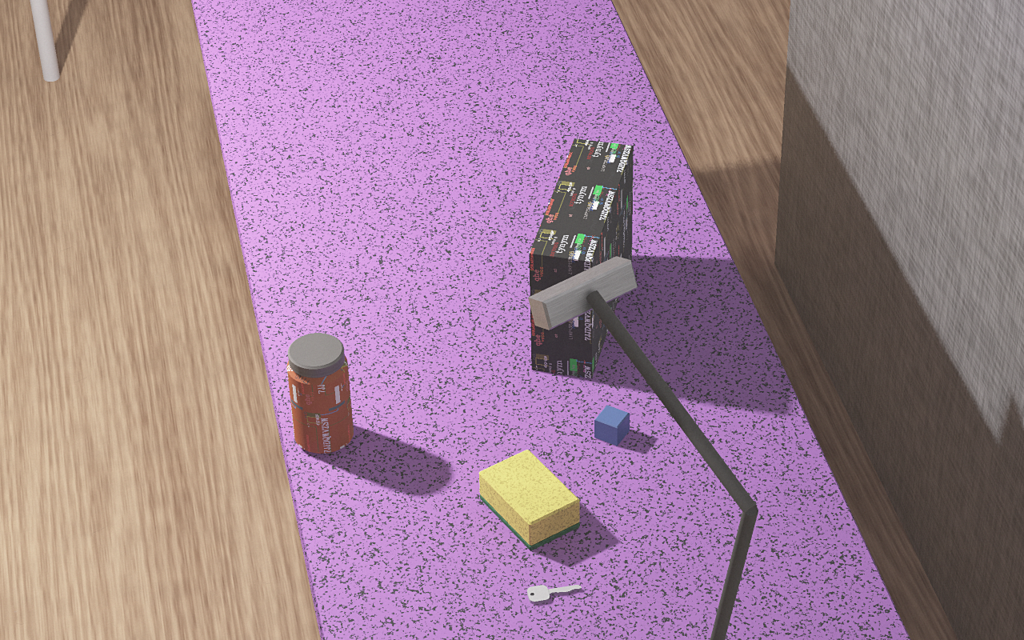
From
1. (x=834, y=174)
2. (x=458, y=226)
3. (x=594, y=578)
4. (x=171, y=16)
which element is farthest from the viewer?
(x=171, y=16)

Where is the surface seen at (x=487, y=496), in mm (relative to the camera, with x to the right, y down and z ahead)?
(-24, 173, 2312)

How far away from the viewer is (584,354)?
96.47 inches

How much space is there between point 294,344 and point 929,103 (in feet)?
2.964

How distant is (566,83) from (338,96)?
280mm

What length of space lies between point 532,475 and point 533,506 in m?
0.043

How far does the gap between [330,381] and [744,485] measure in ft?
1.385

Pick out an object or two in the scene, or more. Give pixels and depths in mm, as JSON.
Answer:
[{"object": "box", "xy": [579, 244], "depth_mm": 2393}, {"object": "key", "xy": [545, 593], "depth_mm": 2225}]

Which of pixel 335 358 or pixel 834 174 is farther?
pixel 834 174

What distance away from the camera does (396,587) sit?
2241mm

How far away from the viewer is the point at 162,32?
13.706ft

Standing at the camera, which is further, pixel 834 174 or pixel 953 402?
pixel 834 174

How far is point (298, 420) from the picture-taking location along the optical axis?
2.365 metres

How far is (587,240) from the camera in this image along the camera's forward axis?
2398 millimetres

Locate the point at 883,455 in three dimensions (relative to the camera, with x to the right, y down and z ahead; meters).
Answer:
(0.505, 0.184, 3.211)

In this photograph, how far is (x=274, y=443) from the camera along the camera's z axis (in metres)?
3.330

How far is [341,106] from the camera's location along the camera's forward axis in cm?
287.5

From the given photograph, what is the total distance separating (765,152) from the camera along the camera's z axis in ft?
12.641
